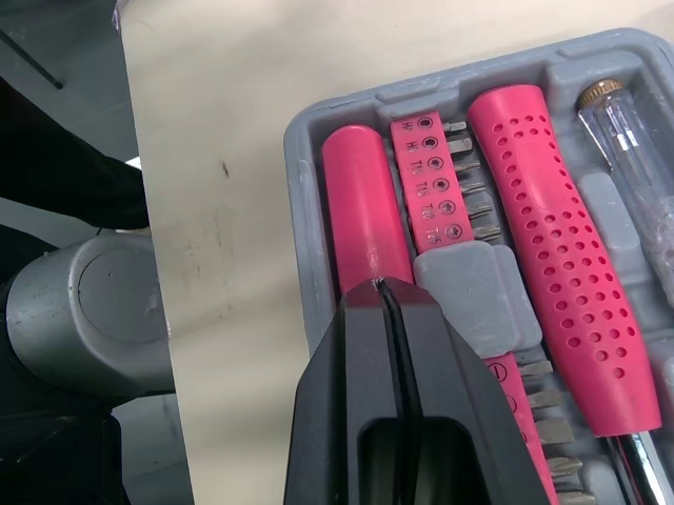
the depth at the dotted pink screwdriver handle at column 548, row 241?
Depth: 111mm.

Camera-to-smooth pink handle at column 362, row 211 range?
It's roughly 117mm from the lens.

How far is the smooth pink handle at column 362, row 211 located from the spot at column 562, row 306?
About 59mm.

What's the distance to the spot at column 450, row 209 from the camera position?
Somewhere near 121mm.

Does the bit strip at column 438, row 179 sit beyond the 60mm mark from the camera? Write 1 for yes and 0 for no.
1

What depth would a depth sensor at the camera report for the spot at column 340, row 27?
It's about 167mm away.

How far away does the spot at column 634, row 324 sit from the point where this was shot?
The camera is 101mm from the spot at column 634, row 324.

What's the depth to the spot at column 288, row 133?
Depth: 131mm.

